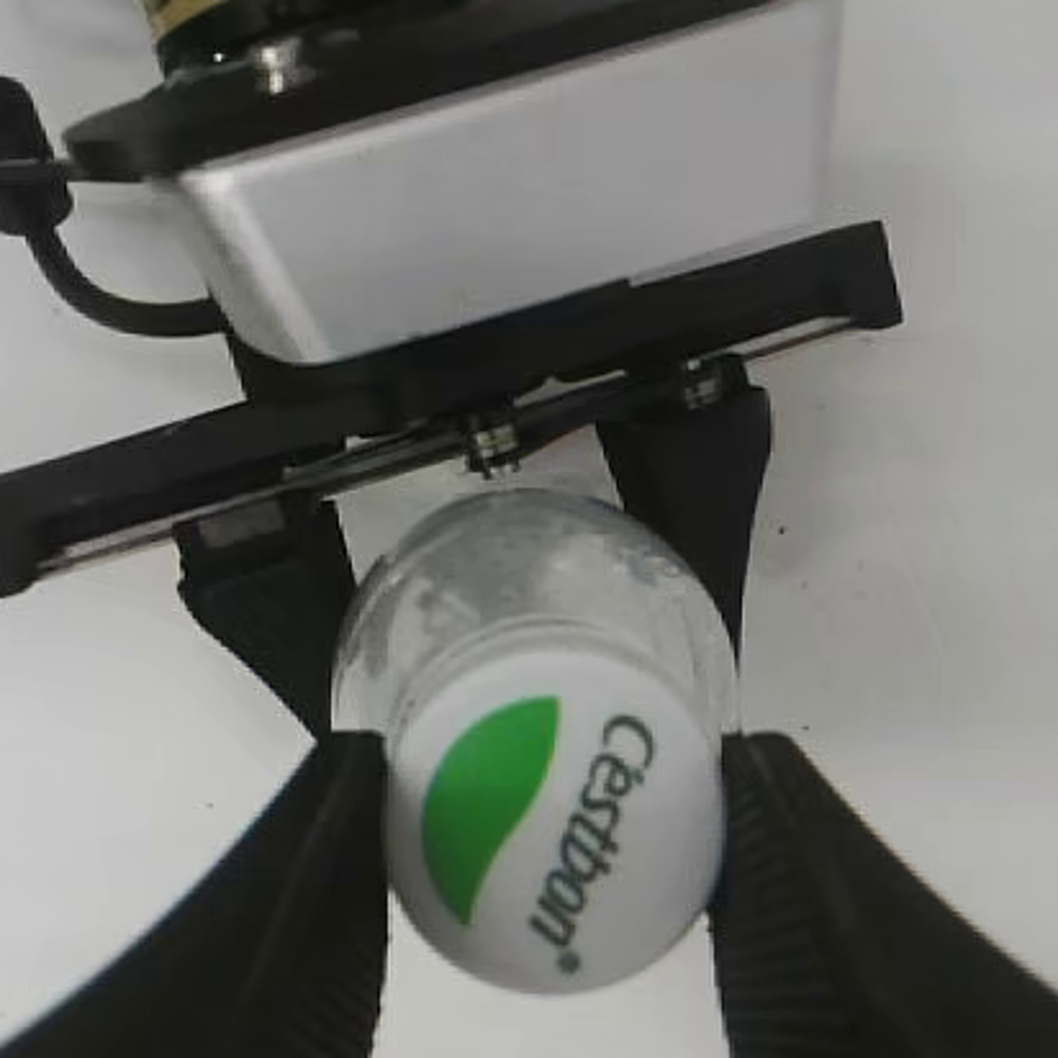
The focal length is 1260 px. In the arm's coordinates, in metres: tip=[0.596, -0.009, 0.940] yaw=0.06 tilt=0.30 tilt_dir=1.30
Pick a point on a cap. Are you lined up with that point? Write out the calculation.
Cap: pixel (550, 835)
Where the gripper would land: (556, 833)
Error right in the picture: about -0.002 m
Error up in the picture: about 0.003 m
Picture right, in the arm's axes = (cos(yaw), sin(yaw)) = (cos(0.06), sin(0.06)) = (0.998, 0.060)
Picture up, in the arm's axes = (-sin(yaw), cos(yaw)) = (-0.060, 0.998)
Move = error right * picture right + error up * picture up = -0.002 * (0.998, 0.060) + 0.003 * (-0.060, 0.998) = (-0.002, 0.003) m
Target = tip + move = (0.596, -0.009) + (-0.002, 0.003) = (0.594, -0.006) m
Length of the move = sqrt((-0.002)^2 + 0.003^2) = 0.004 m
Lined up (within 0.02 m)? 0.004 < 0.02, so yes
